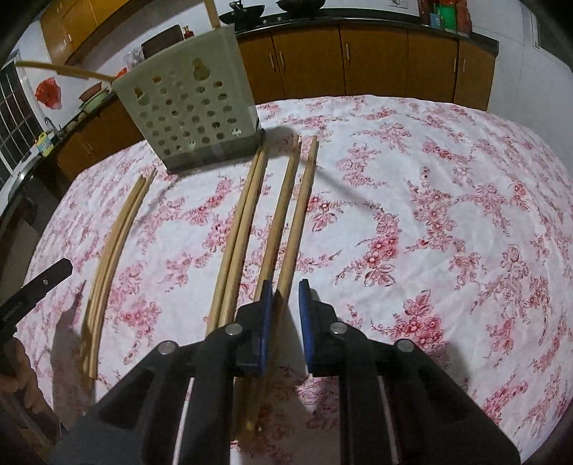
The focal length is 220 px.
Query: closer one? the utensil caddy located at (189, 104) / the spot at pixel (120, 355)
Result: The spot at pixel (120, 355).
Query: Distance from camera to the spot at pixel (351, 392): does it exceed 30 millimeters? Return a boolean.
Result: True
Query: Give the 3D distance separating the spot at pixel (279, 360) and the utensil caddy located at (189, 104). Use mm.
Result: 227 millimeters.
